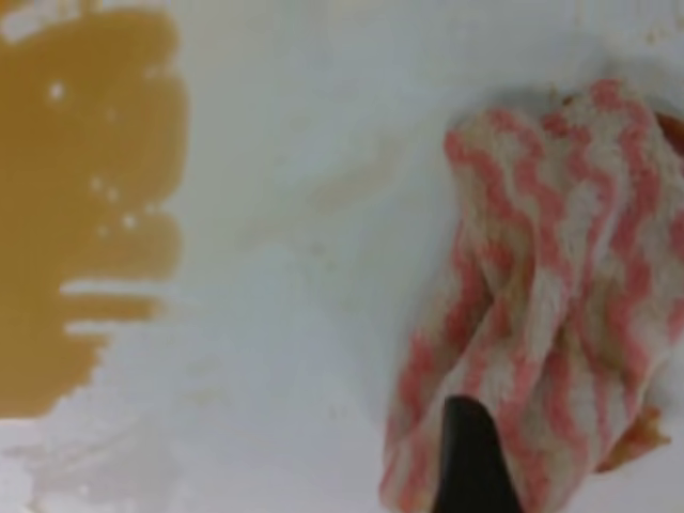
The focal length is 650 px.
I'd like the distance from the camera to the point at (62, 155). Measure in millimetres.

200 mm.

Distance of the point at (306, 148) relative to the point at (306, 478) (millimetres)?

107 mm.

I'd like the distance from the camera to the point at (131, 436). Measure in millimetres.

213 mm.

